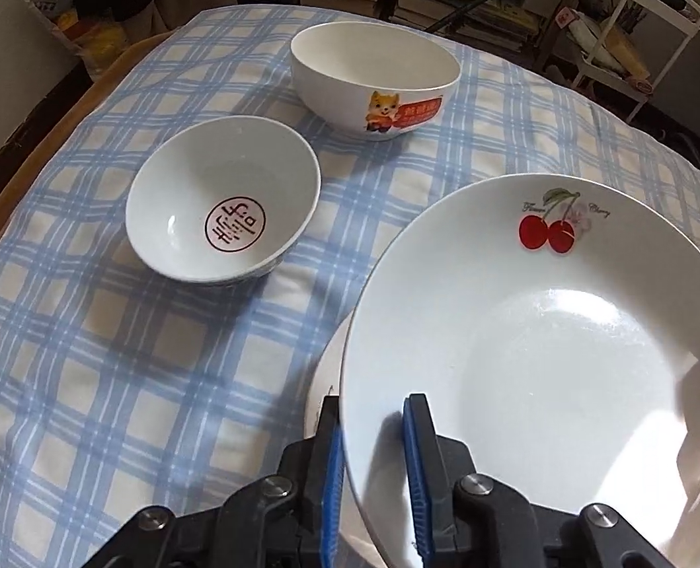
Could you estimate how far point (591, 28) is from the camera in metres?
0.664

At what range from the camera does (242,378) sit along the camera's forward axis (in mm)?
218

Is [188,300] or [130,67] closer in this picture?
[188,300]

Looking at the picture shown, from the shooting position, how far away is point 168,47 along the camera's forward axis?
38.2cm

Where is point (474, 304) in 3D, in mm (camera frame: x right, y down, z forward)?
(46, 7, 148)

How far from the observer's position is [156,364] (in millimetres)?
217

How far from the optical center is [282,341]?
0.753ft

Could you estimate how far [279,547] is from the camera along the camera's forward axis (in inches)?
2.48

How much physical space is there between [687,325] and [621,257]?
1.95 inches

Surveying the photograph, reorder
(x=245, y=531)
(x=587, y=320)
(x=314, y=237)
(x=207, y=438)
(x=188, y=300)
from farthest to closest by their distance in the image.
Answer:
(x=314, y=237) > (x=188, y=300) > (x=207, y=438) > (x=587, y=320) > (x=245, y=531)

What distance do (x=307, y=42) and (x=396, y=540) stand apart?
0.337 metres

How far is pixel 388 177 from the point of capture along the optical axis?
28.5cm

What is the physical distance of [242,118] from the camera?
235 millimetres

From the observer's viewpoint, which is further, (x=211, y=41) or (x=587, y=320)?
(x=211, y=41)

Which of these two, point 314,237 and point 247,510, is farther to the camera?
point 314,237

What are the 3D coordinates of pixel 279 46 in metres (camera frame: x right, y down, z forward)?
(-0.073, -0.239, 0.357)

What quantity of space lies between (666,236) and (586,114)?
0.309m

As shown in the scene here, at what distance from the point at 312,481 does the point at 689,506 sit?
0.163m

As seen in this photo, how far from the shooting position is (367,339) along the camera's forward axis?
117mm

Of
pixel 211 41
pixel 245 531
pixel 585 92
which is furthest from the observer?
pixel 585 92

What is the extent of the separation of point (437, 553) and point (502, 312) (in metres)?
0.109

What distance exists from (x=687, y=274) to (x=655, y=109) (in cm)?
142.9

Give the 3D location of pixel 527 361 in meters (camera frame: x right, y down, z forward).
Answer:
(0.069, 0.030, 0.146)
